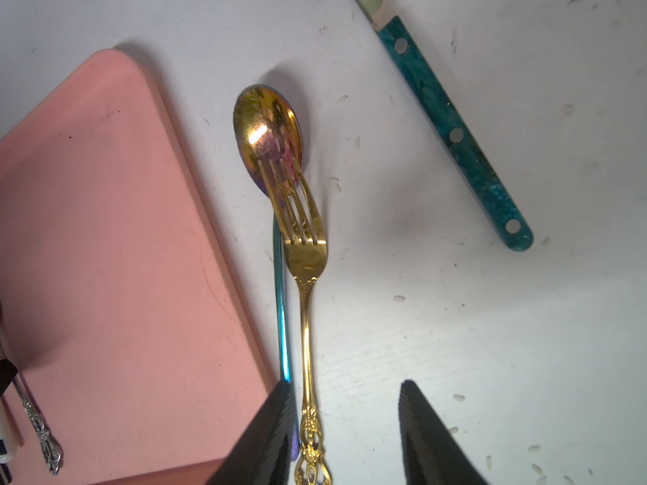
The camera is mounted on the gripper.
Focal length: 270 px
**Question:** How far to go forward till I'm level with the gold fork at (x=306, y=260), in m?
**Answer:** Along the tool axis, the gold fork at (x=306, y=260) sits beyond the tool tip by 0.07m.

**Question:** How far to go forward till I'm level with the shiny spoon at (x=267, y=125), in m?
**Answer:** Along the tool axis, the shiny spoon at (x=267, y=125) sits beyond the tool tip by 0.08m.

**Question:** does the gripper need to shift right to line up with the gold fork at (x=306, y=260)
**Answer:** no

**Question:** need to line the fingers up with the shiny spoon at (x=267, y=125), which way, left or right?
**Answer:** To grasp the shiny spoon at (x=267, y=125), the jaws have to slide left.

